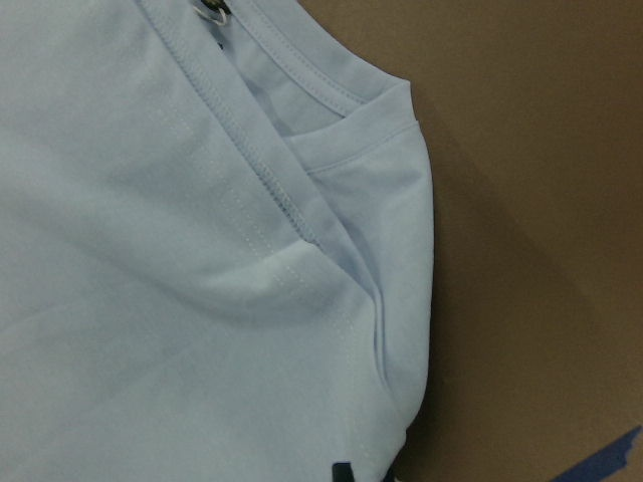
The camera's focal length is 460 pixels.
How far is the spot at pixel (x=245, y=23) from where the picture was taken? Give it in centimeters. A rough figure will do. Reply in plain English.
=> From where the picture was taken, the spot at pixel (x=245, y=23) is about 21 centimetres away.
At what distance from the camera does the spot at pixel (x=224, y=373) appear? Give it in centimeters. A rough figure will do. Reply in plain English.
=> From the viewpoint of this photo, the spot at pixel (x=224, y=373) is 20 centimetres away.
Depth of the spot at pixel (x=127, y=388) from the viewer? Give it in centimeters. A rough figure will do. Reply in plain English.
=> In this image, the depth of the spot at pixel (x=127, y=388) is roughly 21 centimetres.
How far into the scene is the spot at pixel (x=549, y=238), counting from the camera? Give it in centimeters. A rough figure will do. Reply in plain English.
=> Relative to the camera, the spot at pixel (x=549, y=238) sits at a depth of 19 centimetres.
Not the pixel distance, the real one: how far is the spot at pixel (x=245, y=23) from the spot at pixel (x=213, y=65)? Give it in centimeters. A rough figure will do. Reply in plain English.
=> Between the spot at pixel (x=245, y=23) and the spot at pixel (x=213, y=65), the distance is 2 centimetres.
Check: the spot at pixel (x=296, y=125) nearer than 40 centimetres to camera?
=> Yep.
